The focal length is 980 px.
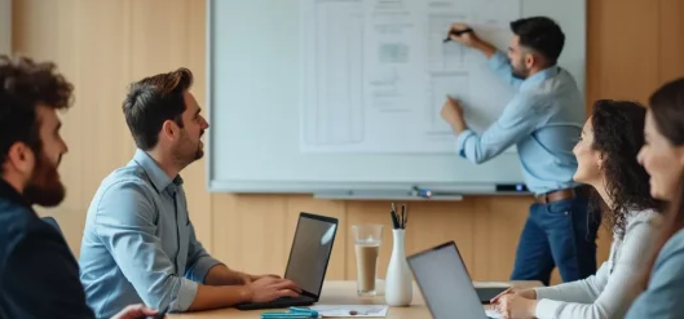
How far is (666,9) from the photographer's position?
411cm

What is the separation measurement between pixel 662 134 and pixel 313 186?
108 inches

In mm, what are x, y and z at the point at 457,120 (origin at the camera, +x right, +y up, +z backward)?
(479, 161, -4081)

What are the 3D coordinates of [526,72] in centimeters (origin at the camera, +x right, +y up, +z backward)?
(75, 35, -399)

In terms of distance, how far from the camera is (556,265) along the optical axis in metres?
3.73

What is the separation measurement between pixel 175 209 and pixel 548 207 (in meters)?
1.63

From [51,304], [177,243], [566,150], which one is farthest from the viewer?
[566,150]

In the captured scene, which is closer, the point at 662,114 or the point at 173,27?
the point at 662,114

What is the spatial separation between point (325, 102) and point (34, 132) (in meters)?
2.69

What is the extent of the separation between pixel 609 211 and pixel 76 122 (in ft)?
8.38

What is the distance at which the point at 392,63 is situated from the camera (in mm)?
4142

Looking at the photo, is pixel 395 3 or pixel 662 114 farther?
pixel 395 3

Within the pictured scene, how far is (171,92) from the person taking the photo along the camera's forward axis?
266cm

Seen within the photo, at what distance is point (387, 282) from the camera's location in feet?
8.37

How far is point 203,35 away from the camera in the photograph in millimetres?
4225

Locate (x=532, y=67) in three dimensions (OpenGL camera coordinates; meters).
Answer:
(0.75, 0.36, -3.88)

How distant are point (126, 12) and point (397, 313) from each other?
91.4 inches

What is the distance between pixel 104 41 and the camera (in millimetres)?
4254

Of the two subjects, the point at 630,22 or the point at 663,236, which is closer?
the point at 663,236

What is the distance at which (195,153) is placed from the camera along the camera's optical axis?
2.73m

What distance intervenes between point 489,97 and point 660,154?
2612 millimetres

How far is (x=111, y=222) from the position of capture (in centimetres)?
244

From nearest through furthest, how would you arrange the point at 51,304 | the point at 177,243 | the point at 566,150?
the point at 51,304 < the point at 177,243 < the point at 566,150
